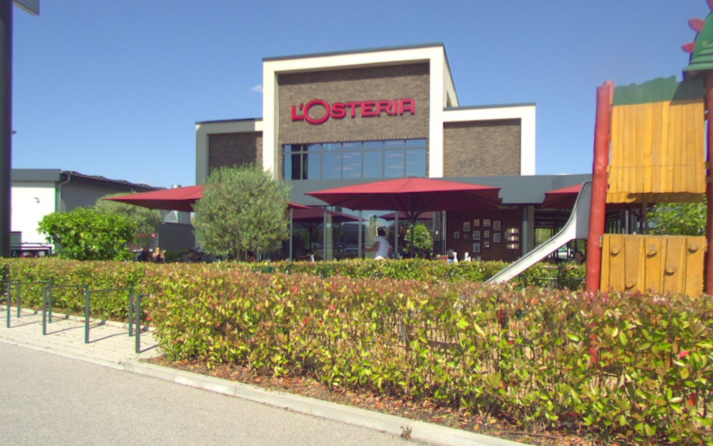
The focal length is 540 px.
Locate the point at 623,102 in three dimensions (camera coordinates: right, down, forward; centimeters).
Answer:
(306, -134, 629)

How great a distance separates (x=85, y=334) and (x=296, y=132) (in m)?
16.3

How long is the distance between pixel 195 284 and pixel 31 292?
8.40 meters

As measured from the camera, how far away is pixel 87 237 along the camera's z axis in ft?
41.7

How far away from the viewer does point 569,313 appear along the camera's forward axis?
375 centimetres

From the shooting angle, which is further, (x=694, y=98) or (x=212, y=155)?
(x=212, y=155)

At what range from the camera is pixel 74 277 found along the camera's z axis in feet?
35.6

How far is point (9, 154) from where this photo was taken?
14204 mm

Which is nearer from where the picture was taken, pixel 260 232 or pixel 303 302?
pixel 303 302

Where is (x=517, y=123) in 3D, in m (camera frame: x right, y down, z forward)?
(6.42, -3.82, 21.71)

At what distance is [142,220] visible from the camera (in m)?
17.0

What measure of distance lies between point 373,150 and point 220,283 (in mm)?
17950

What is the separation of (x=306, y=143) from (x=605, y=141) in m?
17.8

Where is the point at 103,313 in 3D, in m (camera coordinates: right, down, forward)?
(-5.12, 1.79, 10.75)

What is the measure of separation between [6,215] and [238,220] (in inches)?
346

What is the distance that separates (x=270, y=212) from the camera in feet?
29.0

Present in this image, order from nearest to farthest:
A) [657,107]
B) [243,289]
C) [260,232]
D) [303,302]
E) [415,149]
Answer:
[303,302] → [243,289] → [657,107] → [260,232] → [415,149]

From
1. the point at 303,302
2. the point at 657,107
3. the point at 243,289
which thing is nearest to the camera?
the point at 303,302

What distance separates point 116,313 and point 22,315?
9.42 feet

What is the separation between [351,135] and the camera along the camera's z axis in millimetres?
23396

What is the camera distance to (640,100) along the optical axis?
621 centimetres

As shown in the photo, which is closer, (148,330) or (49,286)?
(148,330)

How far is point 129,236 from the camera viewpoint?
13726mm
